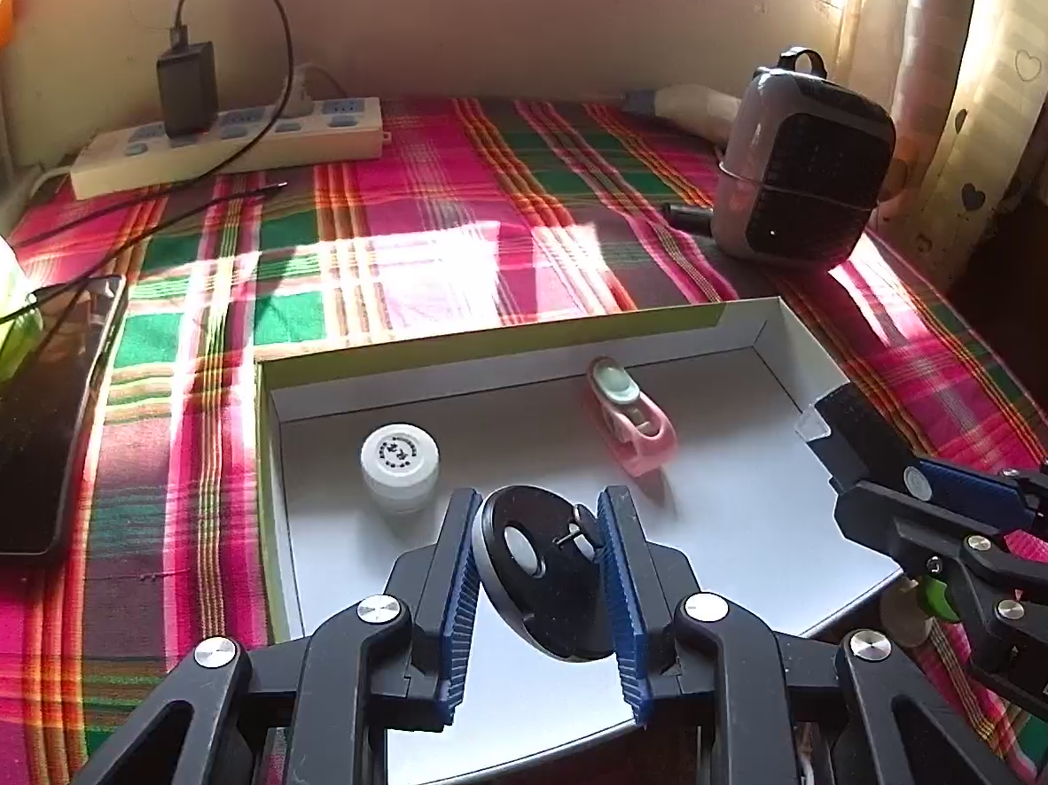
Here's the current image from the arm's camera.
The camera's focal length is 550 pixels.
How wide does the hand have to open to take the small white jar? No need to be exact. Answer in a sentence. The physical width of the small white jar comes out to 3 cm.
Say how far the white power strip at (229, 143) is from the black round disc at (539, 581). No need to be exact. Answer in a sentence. As the crow flies, the white power strip to the black round disc is 37 cm.
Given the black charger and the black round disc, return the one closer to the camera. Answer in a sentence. The nearer to the camera, of the black charger and the black round disc, is the black round disc.
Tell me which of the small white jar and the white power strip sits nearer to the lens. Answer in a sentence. When the small white jar and the white power strip are compared by distance to the camera, the closer is the small white jar.
